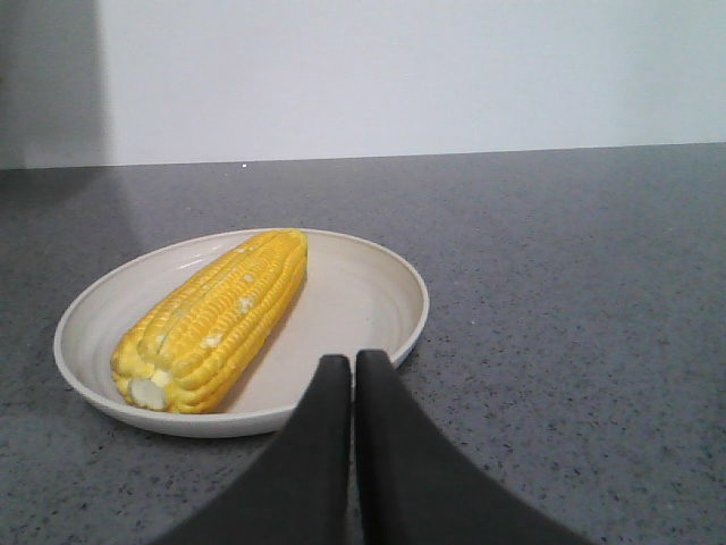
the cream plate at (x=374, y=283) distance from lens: 0.337 m
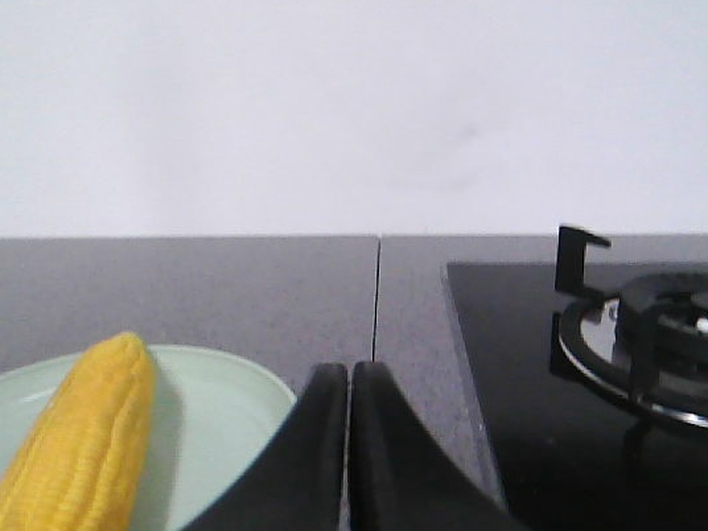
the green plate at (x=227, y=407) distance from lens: 0.344 m
